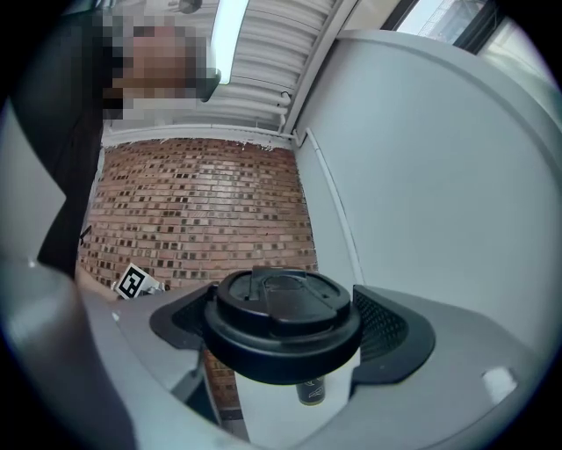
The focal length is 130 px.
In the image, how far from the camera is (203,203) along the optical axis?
920 mm

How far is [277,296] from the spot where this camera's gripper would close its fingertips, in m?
0.02

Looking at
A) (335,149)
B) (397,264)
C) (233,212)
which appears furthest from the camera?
(233,212)

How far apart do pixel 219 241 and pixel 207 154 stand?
889 mm

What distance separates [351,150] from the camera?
2.263 ft

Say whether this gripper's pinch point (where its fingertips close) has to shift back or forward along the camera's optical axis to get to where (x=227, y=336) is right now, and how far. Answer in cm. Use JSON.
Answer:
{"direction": "back", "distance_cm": 4.8}

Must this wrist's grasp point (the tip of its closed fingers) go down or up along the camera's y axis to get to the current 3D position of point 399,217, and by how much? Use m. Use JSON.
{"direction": "up", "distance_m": 0.067}

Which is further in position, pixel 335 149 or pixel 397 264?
pixel 335 149

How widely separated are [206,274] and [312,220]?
89.3 cm

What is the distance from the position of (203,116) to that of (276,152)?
1157mm

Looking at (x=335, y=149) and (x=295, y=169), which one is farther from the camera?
(x=295, y=169)

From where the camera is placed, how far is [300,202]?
121.5 cm

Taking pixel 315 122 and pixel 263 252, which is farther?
pixel 315 122

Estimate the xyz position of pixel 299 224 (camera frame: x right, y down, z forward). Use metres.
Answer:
(0.119, 0.030, 1.112)

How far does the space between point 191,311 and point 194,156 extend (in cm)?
144.5

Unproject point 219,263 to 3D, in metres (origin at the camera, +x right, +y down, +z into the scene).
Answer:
(-0.425, 0.277, 0.798)

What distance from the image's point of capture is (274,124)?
1604mm

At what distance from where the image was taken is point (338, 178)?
0.82 meters

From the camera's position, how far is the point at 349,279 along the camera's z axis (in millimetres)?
686

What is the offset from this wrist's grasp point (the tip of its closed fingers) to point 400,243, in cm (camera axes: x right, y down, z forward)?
(48.1, 3.7, 33.3)

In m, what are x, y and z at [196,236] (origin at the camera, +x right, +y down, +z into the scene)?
(-0.608, 0.109, 0.811)

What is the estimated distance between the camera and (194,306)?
0.07 meters

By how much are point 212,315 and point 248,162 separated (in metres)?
1.36

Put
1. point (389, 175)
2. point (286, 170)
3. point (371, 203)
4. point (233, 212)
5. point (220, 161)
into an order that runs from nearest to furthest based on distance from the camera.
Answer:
1. point (389, 175)
2. point (371, 203)
3. point (233, 212)
4. point (220, 161)
5. point (286, 170)

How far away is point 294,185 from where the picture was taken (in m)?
1.28

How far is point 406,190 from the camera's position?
1.371ft

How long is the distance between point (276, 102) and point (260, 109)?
18.5 cm
